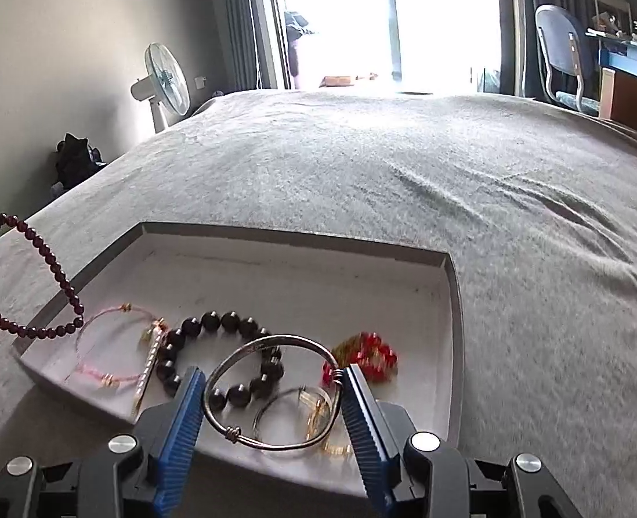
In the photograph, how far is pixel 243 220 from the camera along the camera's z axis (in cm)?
38.6

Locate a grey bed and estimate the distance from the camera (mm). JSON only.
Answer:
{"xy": [391, 187], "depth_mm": 441}

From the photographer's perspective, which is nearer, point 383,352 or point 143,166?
point 383,352

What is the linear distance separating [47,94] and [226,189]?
1406 millimetres

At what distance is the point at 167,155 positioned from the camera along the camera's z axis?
0.60 metres

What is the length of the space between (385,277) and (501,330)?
10.4 centimetres

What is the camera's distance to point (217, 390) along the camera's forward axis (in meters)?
0.20

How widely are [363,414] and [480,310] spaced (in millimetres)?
206

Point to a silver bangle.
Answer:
[275,402]

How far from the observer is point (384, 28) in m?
2.26

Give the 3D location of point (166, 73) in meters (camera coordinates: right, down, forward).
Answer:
(-0.720, -0.948, 1.496)

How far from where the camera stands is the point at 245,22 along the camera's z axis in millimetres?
2018

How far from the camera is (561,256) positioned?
307 mm

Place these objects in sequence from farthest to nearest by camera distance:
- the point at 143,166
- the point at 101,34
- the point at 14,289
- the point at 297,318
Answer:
the point at 101,34 > the point at 143,166 > the point at 14,289 > the point at 297,318

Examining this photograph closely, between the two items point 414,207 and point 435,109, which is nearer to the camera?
point 414,207

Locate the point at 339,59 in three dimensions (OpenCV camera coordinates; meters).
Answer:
(0.219, -1.624, 2.594)

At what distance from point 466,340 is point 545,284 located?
0.368 ft

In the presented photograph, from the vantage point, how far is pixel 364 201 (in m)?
0.41

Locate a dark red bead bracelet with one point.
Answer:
(43, 292)

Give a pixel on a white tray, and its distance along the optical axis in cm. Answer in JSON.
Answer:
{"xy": [275, 269], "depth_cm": 31.3}

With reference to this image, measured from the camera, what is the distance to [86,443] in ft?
0.55

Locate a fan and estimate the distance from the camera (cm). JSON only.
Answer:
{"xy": [165, 77], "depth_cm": 149.9}
